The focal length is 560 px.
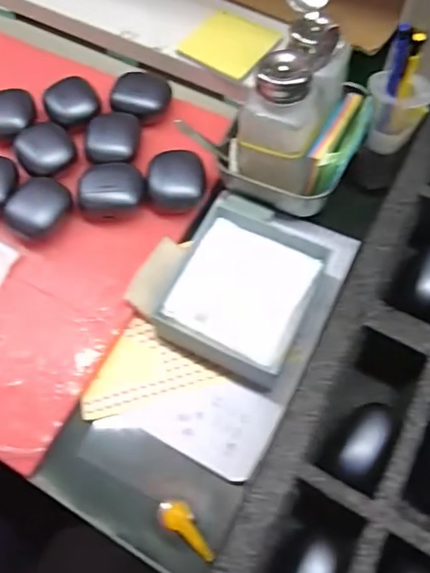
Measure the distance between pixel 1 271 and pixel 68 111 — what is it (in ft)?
0.54

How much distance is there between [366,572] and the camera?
0.30 m

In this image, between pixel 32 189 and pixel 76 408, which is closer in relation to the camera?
pixel 76 408

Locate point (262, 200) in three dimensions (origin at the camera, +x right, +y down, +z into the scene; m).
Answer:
(0.040, -0.074, 0.477)

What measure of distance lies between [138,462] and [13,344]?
13.2 cm

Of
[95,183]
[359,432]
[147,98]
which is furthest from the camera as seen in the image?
[147,98]

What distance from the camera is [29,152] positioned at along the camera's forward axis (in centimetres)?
48.9

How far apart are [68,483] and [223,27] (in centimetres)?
43.1

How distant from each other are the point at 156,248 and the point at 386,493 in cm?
24.3

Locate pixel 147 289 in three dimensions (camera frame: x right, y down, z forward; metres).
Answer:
(-0.052, 0.002, 0.435)

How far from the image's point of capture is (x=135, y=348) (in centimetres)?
44.3

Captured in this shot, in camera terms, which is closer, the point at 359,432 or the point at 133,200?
the point at 359,432

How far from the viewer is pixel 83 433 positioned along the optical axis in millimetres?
411

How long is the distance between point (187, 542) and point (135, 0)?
1.683ft

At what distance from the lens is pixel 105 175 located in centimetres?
46.8

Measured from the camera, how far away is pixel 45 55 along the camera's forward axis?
0.56m

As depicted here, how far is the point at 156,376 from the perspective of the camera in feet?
1.42

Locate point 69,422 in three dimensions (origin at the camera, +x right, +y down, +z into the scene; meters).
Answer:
(-0.106, 0.097, 0.414)

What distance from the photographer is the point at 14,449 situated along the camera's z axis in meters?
0.40

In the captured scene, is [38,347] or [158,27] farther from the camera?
[158,27]

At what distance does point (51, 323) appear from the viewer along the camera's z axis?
0.45 m

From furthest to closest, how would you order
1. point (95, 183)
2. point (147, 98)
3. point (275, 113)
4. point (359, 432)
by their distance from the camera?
point (147, 98) → point (95, 183) → point (275, 113) → point (359, 432)
